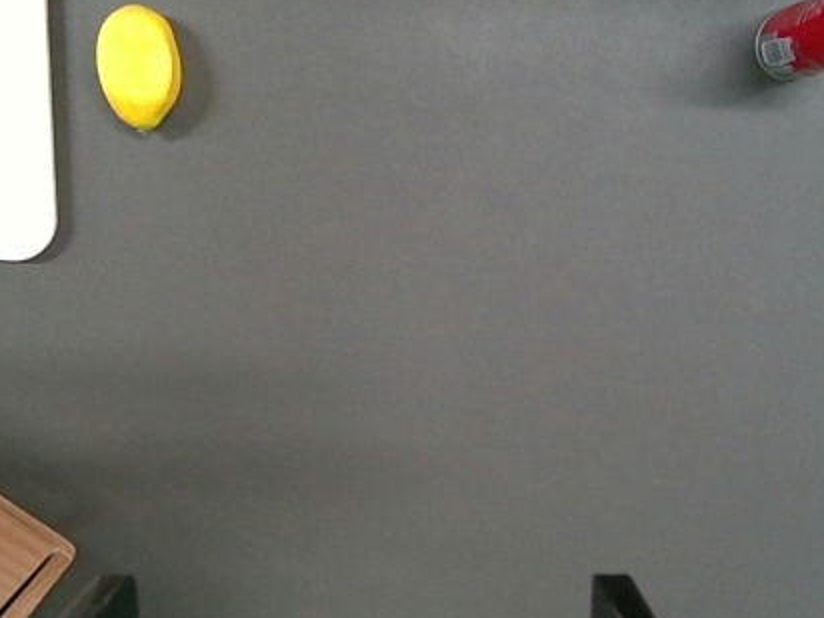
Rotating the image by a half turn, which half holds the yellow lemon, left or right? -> right
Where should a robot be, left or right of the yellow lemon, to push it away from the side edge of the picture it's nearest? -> left
